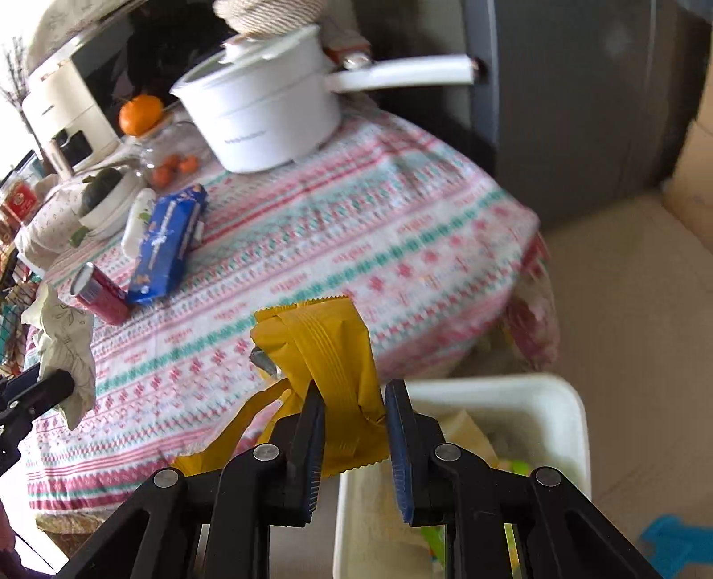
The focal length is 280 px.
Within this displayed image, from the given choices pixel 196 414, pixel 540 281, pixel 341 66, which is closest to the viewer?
pixel 196 414

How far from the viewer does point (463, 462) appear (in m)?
0.069

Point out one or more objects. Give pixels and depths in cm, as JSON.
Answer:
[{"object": "yellow snack wrapper", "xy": [332, 379], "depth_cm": 10.9}]

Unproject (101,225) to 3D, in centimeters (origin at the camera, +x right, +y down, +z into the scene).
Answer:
(-47.7, -13.6, 43.2)

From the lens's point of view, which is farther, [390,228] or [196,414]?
[390,228]

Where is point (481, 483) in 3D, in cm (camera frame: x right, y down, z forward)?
(3.0, 4.4, 6.1)

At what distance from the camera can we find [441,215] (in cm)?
29.7

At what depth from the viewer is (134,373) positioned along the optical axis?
28.9cm

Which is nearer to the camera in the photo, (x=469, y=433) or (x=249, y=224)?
(x=469, y=433)

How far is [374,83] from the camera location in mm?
344

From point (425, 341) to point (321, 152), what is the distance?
0.312 m

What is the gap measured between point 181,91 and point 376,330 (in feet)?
1.307

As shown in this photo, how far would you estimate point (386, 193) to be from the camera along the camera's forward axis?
333mm

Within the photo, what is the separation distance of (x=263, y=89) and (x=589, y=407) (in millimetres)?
665

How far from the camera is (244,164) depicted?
15.92 inches

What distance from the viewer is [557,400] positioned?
236 millimetres

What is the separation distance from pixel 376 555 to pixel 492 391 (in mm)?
207

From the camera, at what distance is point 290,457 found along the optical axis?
7.4 cm
